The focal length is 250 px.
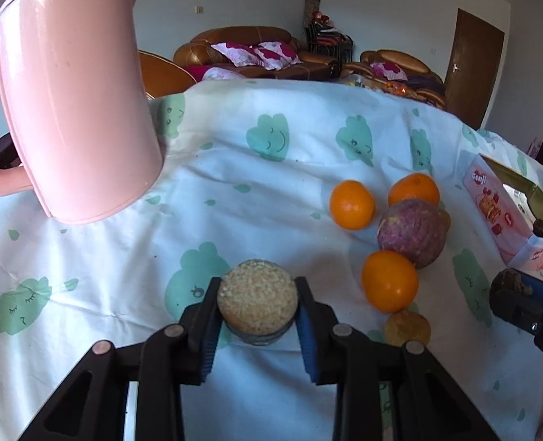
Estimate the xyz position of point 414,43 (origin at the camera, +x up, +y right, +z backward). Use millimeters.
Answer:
(2853, 2371, -2677)

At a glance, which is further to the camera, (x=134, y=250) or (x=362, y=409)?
(x=134, y=250)

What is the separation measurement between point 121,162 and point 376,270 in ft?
0.661

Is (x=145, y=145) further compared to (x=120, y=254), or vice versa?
(x=145, y=145)

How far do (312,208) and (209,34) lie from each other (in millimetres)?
2699

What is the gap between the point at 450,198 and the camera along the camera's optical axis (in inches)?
8.88

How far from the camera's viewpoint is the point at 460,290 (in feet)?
0.472

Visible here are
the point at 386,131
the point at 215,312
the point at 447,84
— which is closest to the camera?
the point at 215,312

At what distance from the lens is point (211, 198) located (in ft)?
0.609

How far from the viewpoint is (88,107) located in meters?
0.125

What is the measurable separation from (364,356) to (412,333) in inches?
2.48

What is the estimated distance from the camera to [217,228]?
166mm

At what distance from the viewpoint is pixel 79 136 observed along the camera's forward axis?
0.131 meters

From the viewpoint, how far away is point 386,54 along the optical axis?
2.848 meters

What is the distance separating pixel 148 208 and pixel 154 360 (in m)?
0.149

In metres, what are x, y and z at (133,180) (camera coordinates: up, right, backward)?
(0.035, -0.118, -0.184)

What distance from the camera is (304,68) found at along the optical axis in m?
2.438

